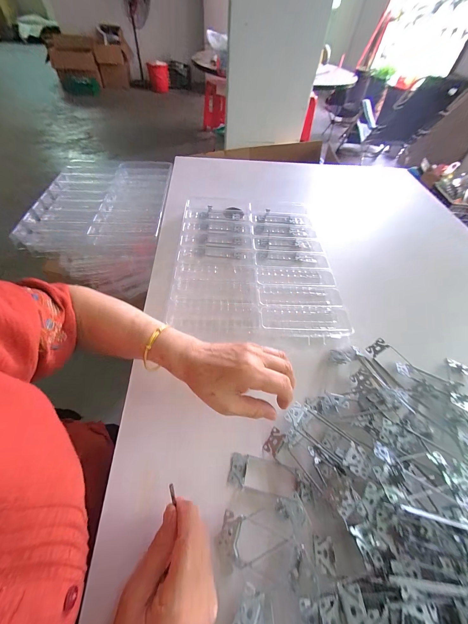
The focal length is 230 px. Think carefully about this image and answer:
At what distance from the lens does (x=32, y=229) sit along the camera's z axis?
1.926 feet

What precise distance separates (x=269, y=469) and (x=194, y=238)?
19.54 inches

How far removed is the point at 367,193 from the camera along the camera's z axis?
0.867 m

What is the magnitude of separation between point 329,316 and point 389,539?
1.037ft

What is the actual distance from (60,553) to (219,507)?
17.2 centimetres

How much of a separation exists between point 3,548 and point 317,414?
0.336 metres

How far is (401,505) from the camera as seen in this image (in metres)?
0.254

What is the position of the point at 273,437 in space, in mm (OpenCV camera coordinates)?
(55, 176, 326)

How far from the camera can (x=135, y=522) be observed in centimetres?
27.9

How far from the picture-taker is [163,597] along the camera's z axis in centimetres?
19.0

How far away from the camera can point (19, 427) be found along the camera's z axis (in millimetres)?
194

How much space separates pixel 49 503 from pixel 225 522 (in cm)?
18.2

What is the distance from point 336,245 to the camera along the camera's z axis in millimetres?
985

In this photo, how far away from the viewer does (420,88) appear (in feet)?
4.888

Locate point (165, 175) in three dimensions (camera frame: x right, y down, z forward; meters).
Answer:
(-0.232, -0.461, 0.784)

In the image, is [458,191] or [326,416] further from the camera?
[458,191]

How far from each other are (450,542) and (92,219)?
85.6 cm

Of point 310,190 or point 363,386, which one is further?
point 310,190

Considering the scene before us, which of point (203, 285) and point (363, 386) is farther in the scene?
point (203, 285)

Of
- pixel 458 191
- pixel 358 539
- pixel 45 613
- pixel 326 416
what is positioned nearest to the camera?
pixel 45 613

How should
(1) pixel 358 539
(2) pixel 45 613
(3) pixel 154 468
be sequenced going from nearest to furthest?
(2) pixel 45 613 → (1) pixel 358 539 → (3) pixel 154 468

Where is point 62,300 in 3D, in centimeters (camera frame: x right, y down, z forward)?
(-22.6, -1.5, 30.5)

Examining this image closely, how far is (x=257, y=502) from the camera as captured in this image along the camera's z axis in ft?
0.951
